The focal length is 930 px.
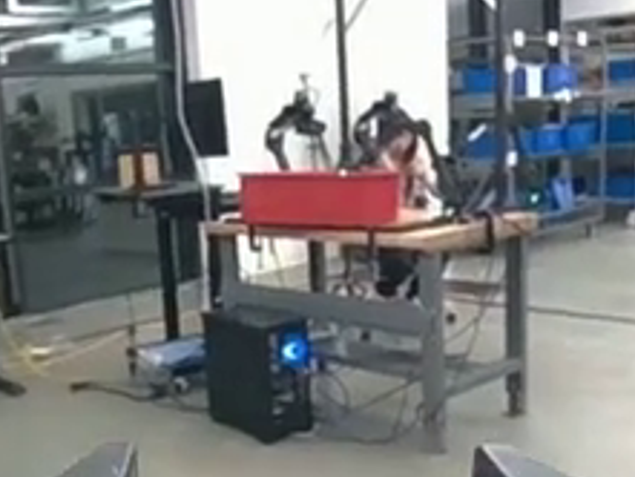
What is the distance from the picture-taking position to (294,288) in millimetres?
3948

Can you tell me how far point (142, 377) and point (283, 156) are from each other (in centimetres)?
133.1

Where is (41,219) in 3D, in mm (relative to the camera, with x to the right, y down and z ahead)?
(-1629, -109, 5451)

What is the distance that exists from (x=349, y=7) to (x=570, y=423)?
2.239m

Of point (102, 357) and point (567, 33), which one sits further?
point (567, 33)

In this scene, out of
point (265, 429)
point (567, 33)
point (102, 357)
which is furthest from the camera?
point (567, 33)

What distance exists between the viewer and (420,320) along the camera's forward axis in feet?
11.957

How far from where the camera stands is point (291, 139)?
445.9cm

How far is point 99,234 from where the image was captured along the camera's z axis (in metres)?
5.666

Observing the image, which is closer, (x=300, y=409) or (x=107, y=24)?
(x=300, y=409)

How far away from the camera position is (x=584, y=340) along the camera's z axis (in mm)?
5020

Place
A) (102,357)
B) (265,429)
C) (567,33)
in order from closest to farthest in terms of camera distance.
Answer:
(265,429) → (102,357) → (567,33)

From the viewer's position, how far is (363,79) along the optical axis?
473.2cm

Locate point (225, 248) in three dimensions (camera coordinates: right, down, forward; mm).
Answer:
(-450, 53, 4515)

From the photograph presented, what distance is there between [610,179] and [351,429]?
348.5 centimetres

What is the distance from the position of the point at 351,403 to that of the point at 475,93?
1.939 m

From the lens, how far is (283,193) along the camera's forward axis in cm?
382.3

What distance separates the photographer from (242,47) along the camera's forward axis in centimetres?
581.3

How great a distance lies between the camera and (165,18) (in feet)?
19.579

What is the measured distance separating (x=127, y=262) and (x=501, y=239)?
2.742m

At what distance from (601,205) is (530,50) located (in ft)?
3.851

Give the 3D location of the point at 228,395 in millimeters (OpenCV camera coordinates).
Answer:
(-390, 677, 4004)

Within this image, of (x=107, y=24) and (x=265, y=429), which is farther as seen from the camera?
(x=107, y=24)
